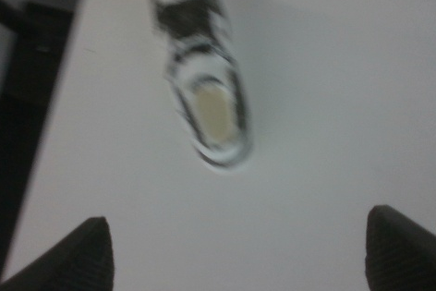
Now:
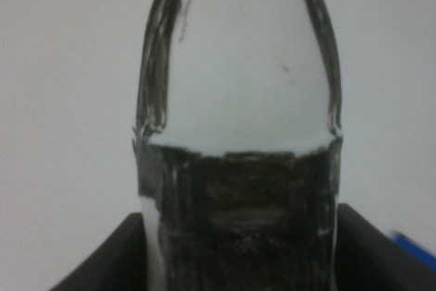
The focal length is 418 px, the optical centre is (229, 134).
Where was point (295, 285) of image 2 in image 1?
moved
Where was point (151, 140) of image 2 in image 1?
moved
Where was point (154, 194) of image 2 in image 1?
on the gripper
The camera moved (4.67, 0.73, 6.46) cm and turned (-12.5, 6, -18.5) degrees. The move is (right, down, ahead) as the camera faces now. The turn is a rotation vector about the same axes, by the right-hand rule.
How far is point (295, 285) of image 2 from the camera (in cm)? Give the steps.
Same point in image 1: it moved, so can't triangulate
Estimated depth: about 8.7 cm
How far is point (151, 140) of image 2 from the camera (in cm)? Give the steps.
Same point in image 1: it moved, so can't triangulate
Estimated depth: about 8.8 cm
